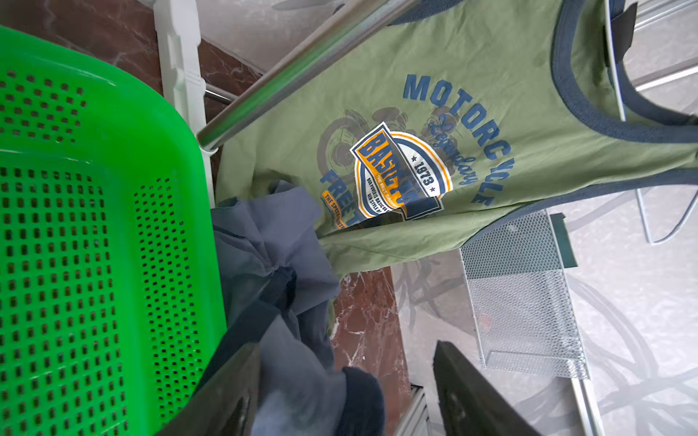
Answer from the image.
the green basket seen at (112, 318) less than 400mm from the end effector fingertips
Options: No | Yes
Yes
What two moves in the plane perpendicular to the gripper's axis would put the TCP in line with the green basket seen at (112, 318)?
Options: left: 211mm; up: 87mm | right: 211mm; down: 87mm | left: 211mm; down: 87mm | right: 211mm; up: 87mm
left: 211mm; down: 87mm
